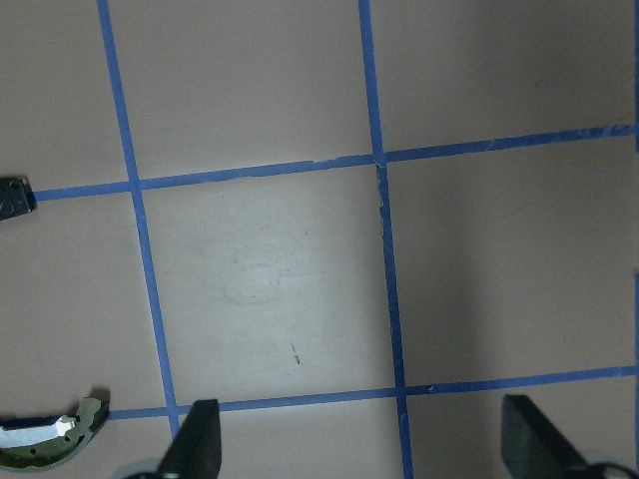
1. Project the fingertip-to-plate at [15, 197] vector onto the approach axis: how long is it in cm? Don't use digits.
thirty centimetres
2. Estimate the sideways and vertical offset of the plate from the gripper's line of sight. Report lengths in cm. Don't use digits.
thirty-one centimetres left, seven centimetres up
